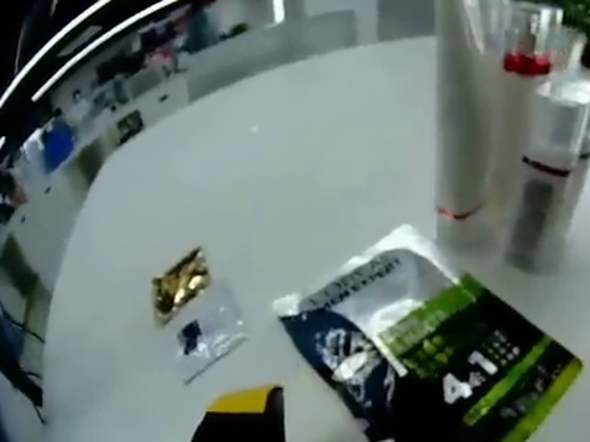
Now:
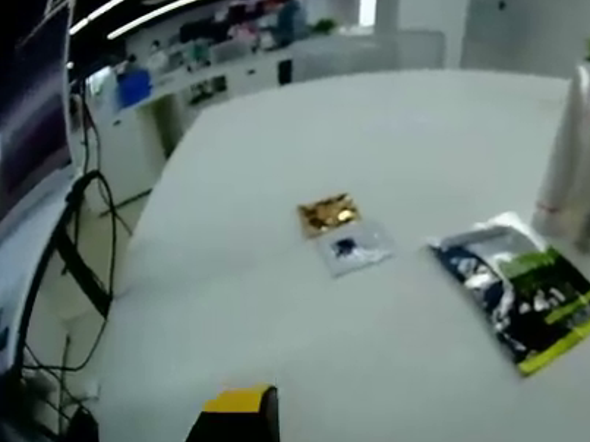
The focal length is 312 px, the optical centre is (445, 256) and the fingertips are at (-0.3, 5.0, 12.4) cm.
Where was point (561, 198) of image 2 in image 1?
[469, 192]
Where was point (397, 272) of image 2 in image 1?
[249, 367]
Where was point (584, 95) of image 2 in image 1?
[472, 11]
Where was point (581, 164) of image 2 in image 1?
[493, 133]
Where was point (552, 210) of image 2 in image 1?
[459, 215]
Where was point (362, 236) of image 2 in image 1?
[207, 315]
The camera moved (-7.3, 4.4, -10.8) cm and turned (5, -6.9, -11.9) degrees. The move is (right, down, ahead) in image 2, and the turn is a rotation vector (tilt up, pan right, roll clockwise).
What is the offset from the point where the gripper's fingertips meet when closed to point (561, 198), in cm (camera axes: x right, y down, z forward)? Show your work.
In image 1: (469, 192)
Lens distortion: too large to triangulate
Depth ≈ 29.7 cm
Right of the camera ≈ 11.8 cm
Down from the camera ≈ -5.9 cm
From the fingertips = (right, down, depth) - fingertips = (11.8, -5.9, 29.7) - (-0.3, 5.0, 12.4) = (12.1, -10.9, 17.3) cm
Would closing now pinch that exact spot? no
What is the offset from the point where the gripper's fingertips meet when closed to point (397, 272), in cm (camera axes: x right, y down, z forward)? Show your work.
In image 1: (249, 367)
Lens distortion: too large to triangulate
Depth ≈ 26.9 cm
Right of the camera = (x - centre x) × depth / focal length = (397 - 445) × 26.9 / 312 = -4.1 cm
Down from the camera = (y - centre y) × depth / focal length = (272 - 256) × 26.9 / 312 = 1.4 cm
From the fingertips = (right, down, depth) - fingertips = (-4.1, 1.4, 26.9) - (-0.3, 5.0, 12.4) = (-3.8, -3.6, 14.5) cm
Would closing now pinch that exact spot? no
